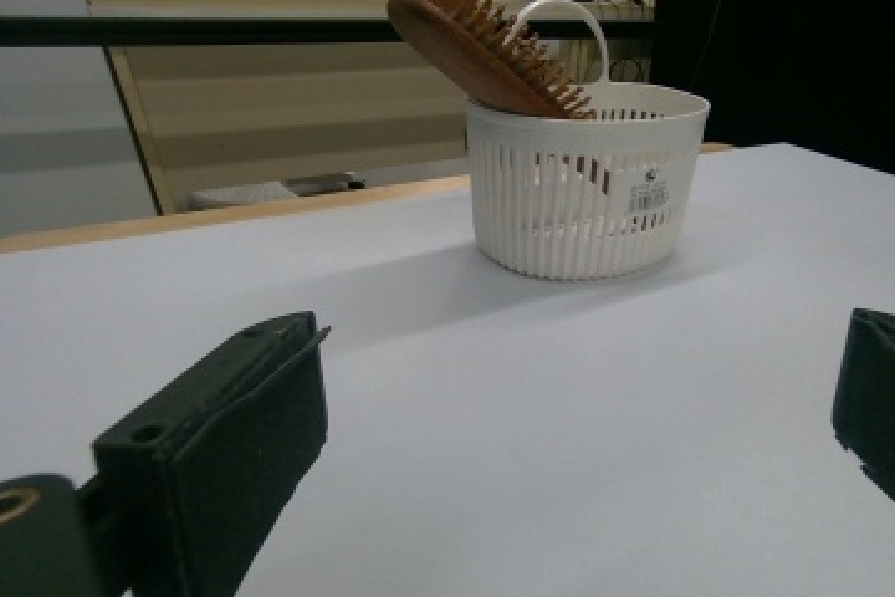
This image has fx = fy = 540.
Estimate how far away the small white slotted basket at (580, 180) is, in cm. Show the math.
Actual size ≈ 14.0 cm
Opposite edges: (468, 119), (691, 171)
Size in pixels = sqrt((691 - 468)^2 + (171 - 119)^2) = 229 px
Depth = focal length * actual size / size in pixels = 540 * 14.0 / 229 = 33.0 cm
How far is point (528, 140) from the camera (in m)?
0.29
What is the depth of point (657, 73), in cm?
148.0
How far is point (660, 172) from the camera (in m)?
0.32
